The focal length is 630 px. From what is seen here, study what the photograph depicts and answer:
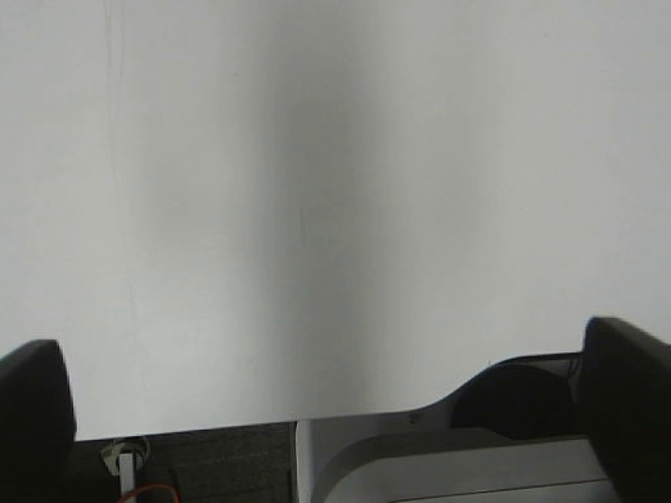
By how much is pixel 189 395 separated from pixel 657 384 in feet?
0.805

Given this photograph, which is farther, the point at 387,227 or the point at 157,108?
the point at 387,227

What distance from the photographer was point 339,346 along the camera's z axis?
0.315m

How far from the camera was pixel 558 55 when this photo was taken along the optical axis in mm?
306

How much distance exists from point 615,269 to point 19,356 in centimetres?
29.7

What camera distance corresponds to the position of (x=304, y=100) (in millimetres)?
292

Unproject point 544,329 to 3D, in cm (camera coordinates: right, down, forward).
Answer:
(10.7, 4.0, 33.0)

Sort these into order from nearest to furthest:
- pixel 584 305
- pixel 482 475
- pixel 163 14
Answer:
1. pixel 163 14
2. pixel 584 305
3. pixel 482 475

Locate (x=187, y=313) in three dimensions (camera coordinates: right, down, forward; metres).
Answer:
(-0.070, 0.029, 0.301)

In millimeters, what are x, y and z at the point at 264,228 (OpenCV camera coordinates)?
(-34, -11, 299)

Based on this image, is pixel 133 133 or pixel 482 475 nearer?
pixel 133 133

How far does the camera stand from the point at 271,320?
0.308 meters

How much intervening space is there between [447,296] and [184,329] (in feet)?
0.425

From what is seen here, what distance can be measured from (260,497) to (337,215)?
41.64 inches

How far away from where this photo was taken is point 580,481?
546 millimetres

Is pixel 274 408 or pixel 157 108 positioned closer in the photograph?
pixel 157 108

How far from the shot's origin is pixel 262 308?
1.004 ft

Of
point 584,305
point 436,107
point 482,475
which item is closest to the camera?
point 436,107

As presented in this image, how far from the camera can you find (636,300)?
335 mm

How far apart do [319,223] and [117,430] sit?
0.448ft

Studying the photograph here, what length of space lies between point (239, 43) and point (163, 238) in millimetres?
96

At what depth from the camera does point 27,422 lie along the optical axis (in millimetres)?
105

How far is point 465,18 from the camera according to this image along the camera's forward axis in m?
0.296
